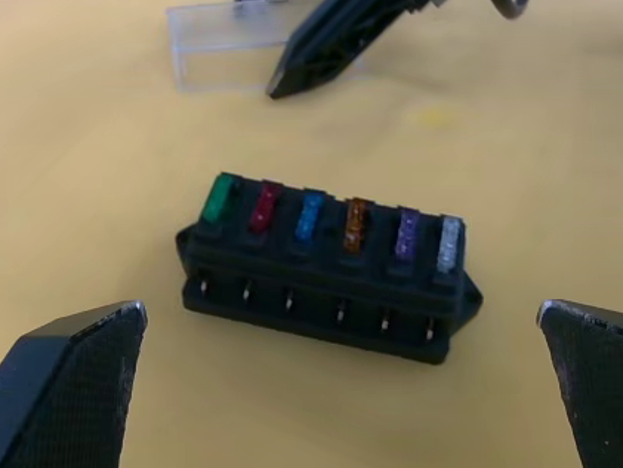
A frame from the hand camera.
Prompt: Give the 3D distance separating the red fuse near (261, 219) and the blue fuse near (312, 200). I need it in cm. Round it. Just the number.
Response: 2

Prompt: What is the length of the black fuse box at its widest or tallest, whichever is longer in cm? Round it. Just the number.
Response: 11

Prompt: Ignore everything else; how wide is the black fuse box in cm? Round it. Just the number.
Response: 4

